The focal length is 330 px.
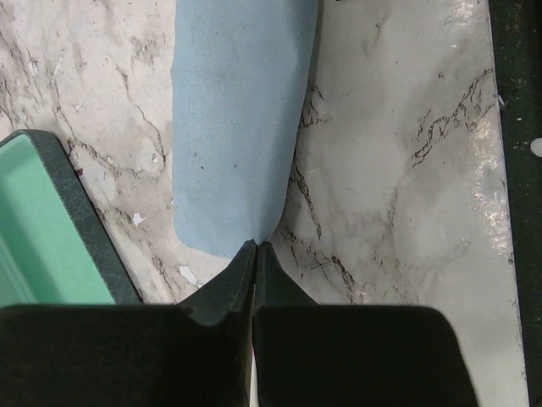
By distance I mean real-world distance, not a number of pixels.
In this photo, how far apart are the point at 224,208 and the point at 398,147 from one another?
0.270 feet

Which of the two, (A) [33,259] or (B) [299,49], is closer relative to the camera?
(B) [299,49]

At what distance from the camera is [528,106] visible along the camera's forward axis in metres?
0.118

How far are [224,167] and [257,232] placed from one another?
0.034 m

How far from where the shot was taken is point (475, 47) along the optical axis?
0.385 ft

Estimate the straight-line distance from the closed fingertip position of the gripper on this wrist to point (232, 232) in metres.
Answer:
0.020

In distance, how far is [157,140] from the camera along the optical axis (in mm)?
168

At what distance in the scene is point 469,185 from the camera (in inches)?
5.08

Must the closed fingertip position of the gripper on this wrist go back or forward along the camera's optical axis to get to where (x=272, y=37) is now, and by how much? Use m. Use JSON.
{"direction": "back", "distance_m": 0.018}

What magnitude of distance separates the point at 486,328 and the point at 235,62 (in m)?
0.156

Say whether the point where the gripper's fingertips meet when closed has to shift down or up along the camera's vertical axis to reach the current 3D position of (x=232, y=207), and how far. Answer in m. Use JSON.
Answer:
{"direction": "up", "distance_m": 0.019}

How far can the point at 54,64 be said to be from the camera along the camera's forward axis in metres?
0.177

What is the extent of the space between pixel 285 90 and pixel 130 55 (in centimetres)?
8.4

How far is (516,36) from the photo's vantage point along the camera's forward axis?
0.377 ft

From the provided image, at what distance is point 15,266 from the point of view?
203 millimetres

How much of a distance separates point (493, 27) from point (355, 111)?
54 millimetres

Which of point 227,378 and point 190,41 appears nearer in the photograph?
point 227,378

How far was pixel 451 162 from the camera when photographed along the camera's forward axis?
0.129m

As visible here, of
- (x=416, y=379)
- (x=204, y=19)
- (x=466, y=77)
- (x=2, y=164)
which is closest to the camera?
(x=416, y=379)

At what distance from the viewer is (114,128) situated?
17.5 centimetres

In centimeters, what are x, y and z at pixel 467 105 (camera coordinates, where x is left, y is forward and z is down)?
(-7.2, 12.3, -3.8)

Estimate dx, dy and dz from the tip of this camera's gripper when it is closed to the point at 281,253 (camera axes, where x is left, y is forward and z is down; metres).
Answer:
(-0.010, 0.013, 0.003)

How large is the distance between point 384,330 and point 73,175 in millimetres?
201

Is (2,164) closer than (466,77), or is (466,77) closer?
(466,77)

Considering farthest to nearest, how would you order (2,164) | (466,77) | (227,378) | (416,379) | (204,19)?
1. (2,164)
2. (204,19)
3. (466,77)
4. (227,378)
5. (416,379)

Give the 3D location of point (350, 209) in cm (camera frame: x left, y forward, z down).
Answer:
(-3.4, 14.6, 0.1)

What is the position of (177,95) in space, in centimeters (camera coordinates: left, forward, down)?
(4.6, 15.7, -5.3)
